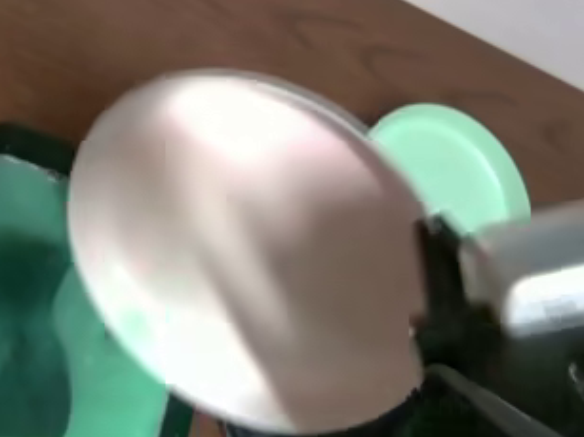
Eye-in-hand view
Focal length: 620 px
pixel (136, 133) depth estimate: 274 millimeters
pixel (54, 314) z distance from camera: 386 millimeters
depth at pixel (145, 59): 497 millimeters
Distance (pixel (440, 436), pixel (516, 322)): 52 millimeters
